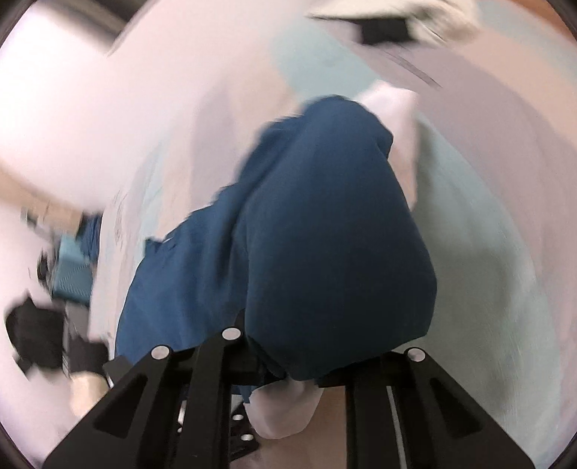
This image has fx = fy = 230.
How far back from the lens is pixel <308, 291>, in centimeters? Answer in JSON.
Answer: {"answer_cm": 6.9}
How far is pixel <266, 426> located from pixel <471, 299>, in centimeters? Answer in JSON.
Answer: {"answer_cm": 17.0}
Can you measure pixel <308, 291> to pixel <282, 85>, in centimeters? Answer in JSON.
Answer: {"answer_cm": 41.1}
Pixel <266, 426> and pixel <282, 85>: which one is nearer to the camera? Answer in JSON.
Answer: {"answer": "pixel <266, 426>"}
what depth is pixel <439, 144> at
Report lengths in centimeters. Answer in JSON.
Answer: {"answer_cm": 17.5}
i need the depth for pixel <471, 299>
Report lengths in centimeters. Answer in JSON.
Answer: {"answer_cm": 13.7}
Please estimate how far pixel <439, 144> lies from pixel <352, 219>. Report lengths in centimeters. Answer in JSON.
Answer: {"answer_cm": 18.0}
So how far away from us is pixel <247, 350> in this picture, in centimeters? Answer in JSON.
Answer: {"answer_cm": 7.3}
